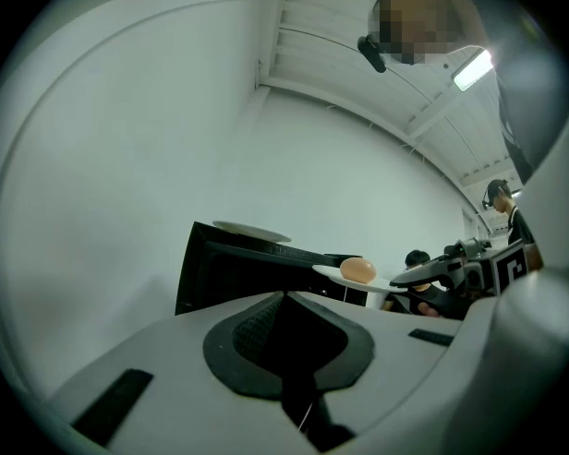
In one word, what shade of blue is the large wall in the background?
White, not blue
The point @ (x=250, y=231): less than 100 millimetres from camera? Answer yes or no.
No.
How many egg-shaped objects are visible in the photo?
There is one egg-shaped object.
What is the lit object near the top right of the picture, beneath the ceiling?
A ceiling light
